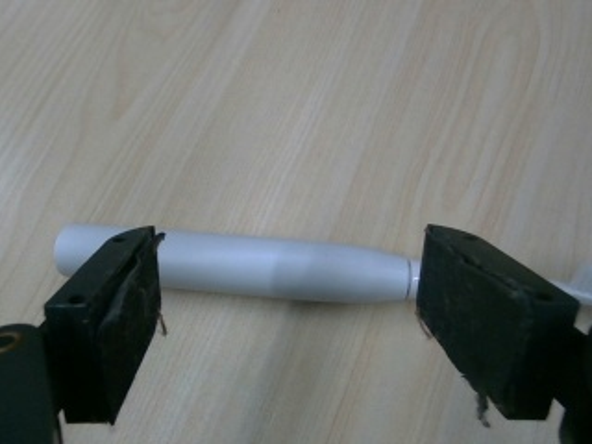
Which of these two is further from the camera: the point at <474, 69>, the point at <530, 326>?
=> the point at <474, 69>
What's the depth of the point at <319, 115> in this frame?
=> about 0.205 metres
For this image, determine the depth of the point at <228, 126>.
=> about 0.207 metres
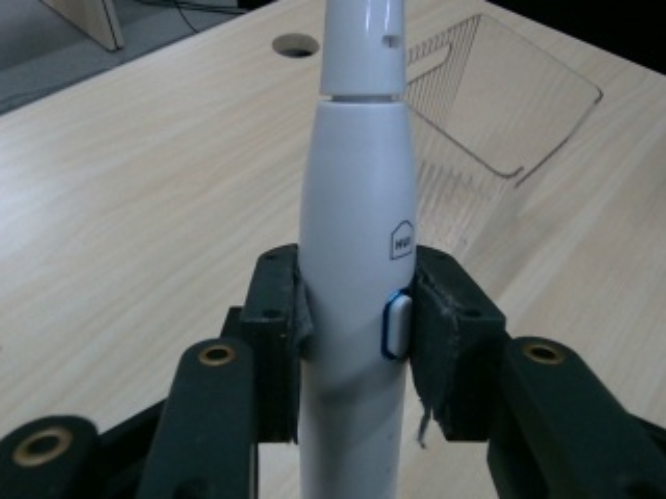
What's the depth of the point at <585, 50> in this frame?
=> about 0.509 metres
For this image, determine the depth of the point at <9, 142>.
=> about 0.344 metres
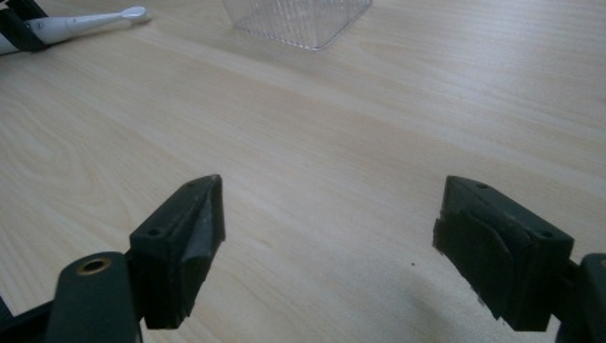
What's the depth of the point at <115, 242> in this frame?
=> about 0.172 metres
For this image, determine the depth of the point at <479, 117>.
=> about 0.175 metres
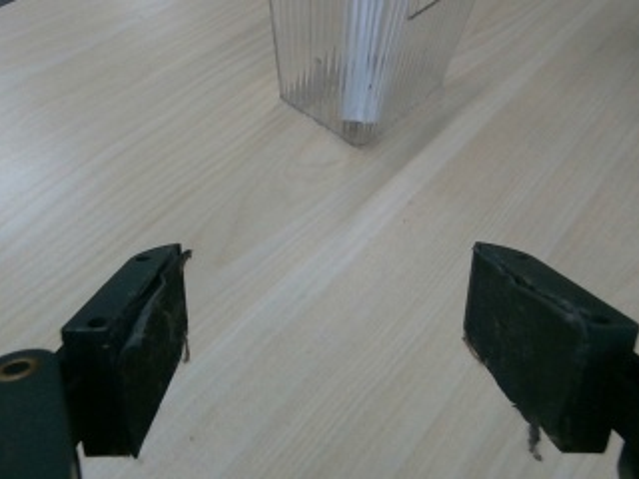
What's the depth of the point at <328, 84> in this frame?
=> about 0.268 metres
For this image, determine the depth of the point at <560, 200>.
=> about 0.276 metres
